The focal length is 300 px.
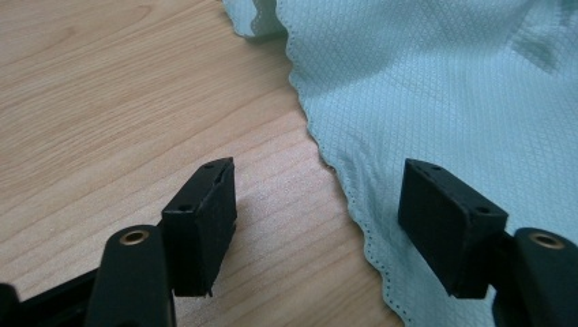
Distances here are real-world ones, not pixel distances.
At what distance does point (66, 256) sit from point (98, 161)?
0.04 metres

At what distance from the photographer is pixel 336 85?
0.459 feet

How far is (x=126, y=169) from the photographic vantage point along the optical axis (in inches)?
4.61

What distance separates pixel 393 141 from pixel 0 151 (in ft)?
0.53

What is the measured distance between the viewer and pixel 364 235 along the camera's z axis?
104 millimetres

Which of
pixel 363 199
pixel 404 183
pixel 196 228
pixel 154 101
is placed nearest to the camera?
pixel 196 228

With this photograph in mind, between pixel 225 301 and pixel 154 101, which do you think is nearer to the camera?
pixel 225 301

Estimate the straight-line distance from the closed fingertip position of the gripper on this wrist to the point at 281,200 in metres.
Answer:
0.01

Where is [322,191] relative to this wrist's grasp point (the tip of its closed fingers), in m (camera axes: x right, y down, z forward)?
(0.003, 0.003, -0.001)

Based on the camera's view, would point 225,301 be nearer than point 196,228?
No

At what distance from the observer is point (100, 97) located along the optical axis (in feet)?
0.45

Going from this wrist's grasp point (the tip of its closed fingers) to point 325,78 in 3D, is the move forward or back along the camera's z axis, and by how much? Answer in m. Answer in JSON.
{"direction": "forward", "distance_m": 0.026}

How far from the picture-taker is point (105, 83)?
0.461ft

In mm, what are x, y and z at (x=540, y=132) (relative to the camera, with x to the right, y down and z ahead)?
(108, -13, 126)

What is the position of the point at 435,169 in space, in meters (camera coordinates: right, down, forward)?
(0.042, 0.002, 0.085)

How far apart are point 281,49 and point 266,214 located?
90 mm

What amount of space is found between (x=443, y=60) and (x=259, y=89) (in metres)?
0.09

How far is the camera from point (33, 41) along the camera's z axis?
0.16 metres

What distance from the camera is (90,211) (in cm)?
10.8

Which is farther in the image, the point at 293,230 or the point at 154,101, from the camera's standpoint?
the point at 154,101

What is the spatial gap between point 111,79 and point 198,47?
0.04m

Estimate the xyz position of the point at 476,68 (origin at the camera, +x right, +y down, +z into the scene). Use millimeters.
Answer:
(93, -47, 146)

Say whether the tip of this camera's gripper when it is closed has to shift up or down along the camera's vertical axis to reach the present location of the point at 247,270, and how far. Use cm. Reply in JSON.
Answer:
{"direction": "down", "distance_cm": 2.8}

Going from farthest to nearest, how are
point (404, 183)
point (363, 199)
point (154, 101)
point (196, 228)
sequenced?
point (154, 101), point (363, 199), point (404, 183), point (196, 228)

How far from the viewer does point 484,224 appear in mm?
63

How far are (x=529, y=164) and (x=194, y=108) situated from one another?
0.14 meters

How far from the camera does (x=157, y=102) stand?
0.14m
